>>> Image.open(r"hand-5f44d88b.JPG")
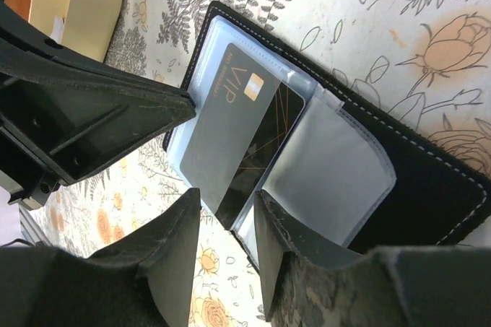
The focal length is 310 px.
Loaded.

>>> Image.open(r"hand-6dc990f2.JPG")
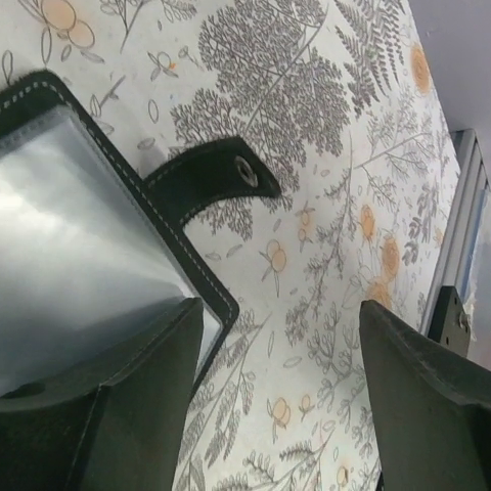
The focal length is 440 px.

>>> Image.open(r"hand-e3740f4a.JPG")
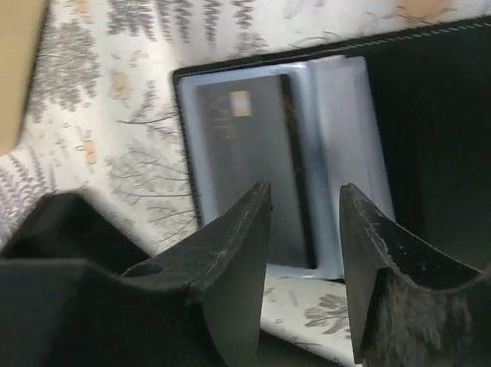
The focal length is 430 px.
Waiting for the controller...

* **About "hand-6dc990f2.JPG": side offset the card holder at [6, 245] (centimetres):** left 6
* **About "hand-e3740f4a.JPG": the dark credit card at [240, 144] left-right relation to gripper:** left
